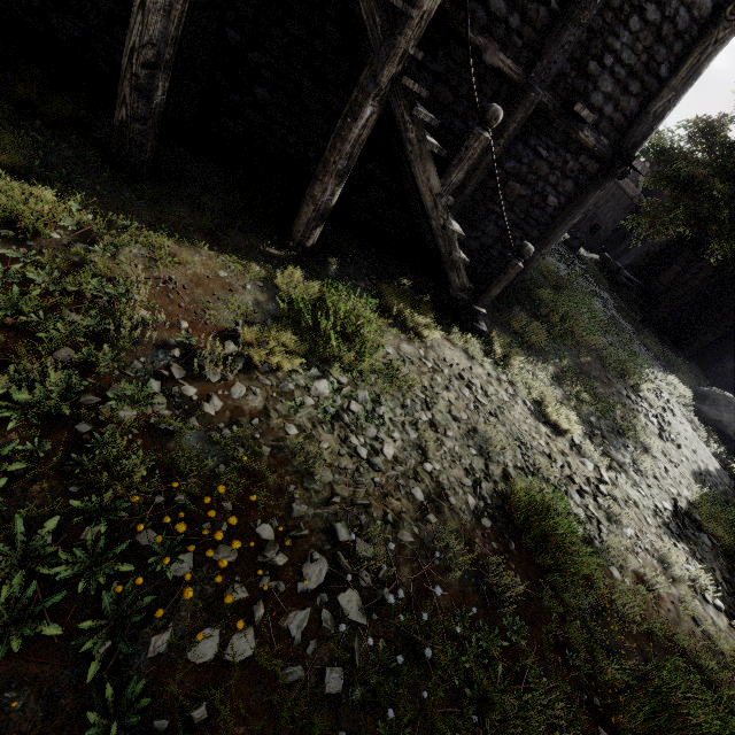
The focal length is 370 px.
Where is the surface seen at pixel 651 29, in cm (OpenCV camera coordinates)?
(471, -561, 609)

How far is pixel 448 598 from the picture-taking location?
124 inches

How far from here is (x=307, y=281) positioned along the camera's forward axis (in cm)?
543

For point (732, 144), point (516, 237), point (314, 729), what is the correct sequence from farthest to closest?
point (732, 144), point (516, 237), point (314, 729)

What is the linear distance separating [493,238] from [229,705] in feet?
28.8

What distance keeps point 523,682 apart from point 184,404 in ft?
11.7

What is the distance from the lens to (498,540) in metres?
3.90

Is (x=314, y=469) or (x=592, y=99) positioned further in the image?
(x=592, y=99)

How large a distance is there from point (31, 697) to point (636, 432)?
30.7 ft

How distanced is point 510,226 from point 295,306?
5.98 m

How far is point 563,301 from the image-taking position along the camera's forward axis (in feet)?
31.1

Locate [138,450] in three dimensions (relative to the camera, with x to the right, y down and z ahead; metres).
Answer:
(-1.60, 0.58, 2.57)

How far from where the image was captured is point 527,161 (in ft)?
23.8

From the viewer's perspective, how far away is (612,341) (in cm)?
1129

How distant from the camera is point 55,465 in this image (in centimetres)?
234

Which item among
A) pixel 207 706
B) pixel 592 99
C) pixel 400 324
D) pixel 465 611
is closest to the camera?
pixel 207 706

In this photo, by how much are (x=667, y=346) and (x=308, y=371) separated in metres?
23.3

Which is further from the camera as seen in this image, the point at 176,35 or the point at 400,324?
the point at 400,324

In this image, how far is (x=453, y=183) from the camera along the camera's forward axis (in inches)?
212

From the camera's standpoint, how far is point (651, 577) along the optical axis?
4.96 metres

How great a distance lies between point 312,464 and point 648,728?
3.87 metres

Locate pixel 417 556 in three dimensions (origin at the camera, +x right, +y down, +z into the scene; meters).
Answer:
(0.44, 1.68, 3.27)
